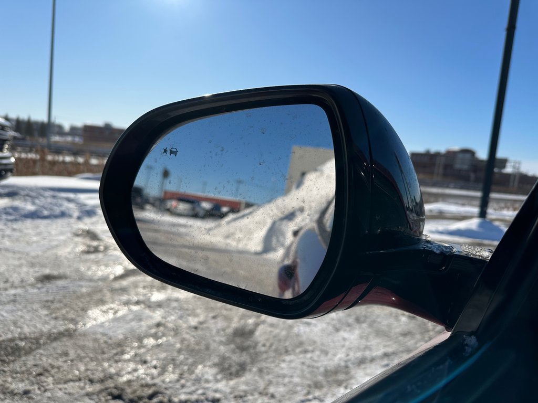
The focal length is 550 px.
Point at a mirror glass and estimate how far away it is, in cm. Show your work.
Position in the image: (241, 198)
Edge pixels: (135, 214), (333, 183)
Span in pixels = sqrt((333 - 135)^2 + (214 - 183)^2) = 200 px
Physical span: about 17.6 cm
Depth = focal length * physical span / span in pixels = 550 * 17.6 / 200 = 48.4 cm
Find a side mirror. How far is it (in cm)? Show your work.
Position in the image: (279, 205)
Edge pixels: (107, 162), (481, 262)
Span in pixels = sqrt((481 - 107)^2 + (262 - 162)^2) = 387 px
Physical span: about 32.2 cm
Depth = focal length * physical span / span in pixels = 550 * 32.2 / 387 = 45.8 cm
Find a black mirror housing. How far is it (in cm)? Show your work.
Position in the image: (358, 205)
Edge pixels: (107, 162), (481, 265)
Span in pixels = sqrt((481 - 107)^2 + (265 - 162)^2) = 388 px
Physical span: about 27.2 cm
Depth = focal length * physical span / span in pixels = 550 * 27.2 / 388 = 38.6 cm
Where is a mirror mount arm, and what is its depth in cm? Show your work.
Position in the image: (423, 280)
Edge pixels: (370, 283), (477, 279)
Span in pixels = sqrt((477 - 370)^2 + (283 - 279)^2) = 107 px
Physical span: about 7.3 cm
Depth = focal length * physical span / span in pixels = 550 * 7.3 / 107 = 37.5 cm
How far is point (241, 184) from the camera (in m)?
0.48
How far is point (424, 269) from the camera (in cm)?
37.4
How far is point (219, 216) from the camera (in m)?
0.49
